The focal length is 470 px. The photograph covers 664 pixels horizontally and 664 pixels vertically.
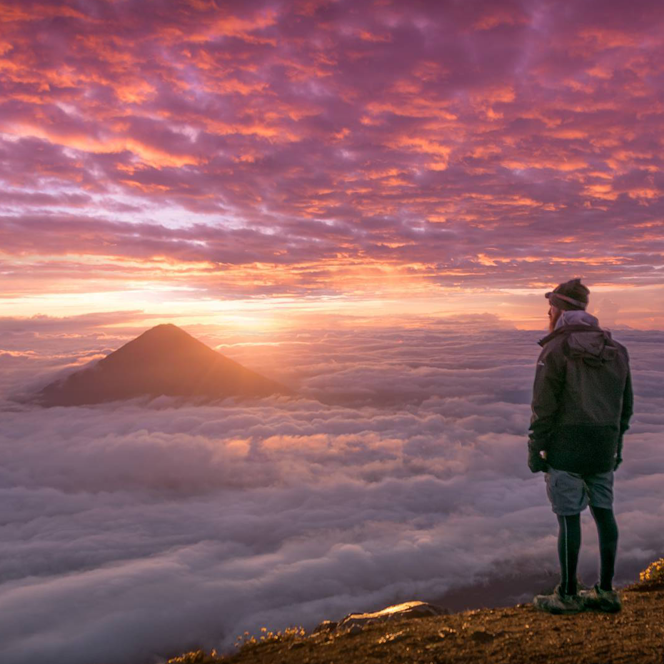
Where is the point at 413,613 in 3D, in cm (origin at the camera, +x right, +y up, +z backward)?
(129, -446, -738)

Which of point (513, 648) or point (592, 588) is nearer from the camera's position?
point (513, 648)

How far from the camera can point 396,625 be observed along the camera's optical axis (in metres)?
5.75

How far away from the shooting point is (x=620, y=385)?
4.78 meters

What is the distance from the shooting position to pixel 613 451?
4876 mm

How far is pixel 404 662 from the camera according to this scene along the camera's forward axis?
14.1 feet

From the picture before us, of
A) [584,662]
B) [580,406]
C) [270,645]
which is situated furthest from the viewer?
[270,645]

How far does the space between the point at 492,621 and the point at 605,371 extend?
3032 millimetres

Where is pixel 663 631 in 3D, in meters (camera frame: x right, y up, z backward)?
(3.04, -2.76, -4.29)

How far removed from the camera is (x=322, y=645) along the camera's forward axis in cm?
530

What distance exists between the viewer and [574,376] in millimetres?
4704

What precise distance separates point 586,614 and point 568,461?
65.4 inches

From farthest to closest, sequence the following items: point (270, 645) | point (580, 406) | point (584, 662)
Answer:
1. point (270, 645)
2. point (580, 406)
3. point (584, 662)

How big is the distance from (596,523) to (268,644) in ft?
14.0

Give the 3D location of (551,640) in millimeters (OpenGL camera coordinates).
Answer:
(2010, -2826, -4270)

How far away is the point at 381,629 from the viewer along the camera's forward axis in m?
5.59

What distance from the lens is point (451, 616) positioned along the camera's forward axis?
19.2ft

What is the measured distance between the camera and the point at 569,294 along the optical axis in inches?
205

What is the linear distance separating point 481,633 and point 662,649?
1.52 metres

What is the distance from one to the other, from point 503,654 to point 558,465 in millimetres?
1842

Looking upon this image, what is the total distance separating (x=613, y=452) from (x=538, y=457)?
2.45 feet

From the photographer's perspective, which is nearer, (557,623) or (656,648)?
(656,648)

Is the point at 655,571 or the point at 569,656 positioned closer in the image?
the point at 569,656
